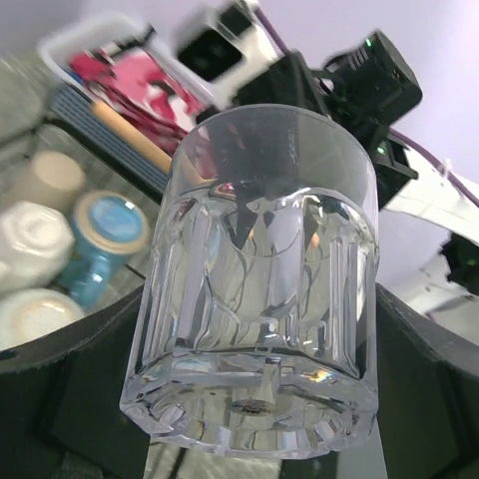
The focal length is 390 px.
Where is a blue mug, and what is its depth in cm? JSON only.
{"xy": [111, 229], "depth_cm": 43.8}
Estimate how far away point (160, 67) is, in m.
0.74
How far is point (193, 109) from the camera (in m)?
0.77
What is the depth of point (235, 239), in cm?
10.7
